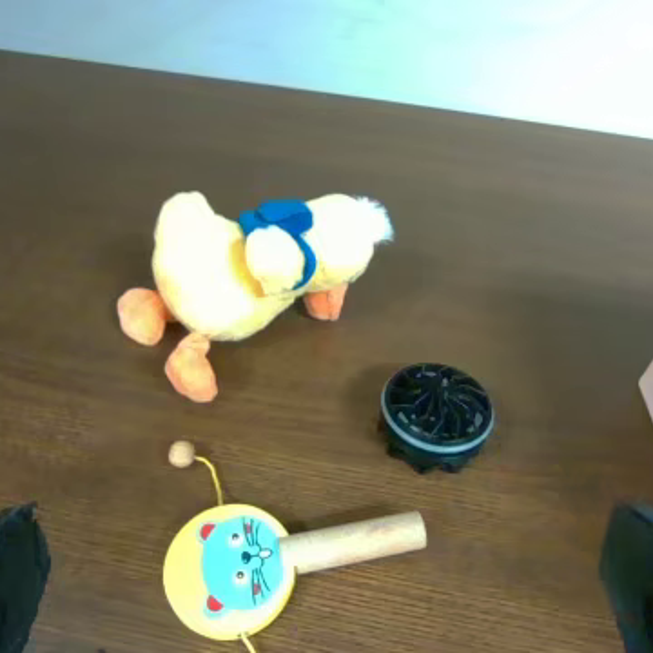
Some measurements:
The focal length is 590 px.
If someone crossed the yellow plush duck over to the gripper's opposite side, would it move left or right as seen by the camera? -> right
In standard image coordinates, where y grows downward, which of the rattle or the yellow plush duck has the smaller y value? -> the yellow plush duck
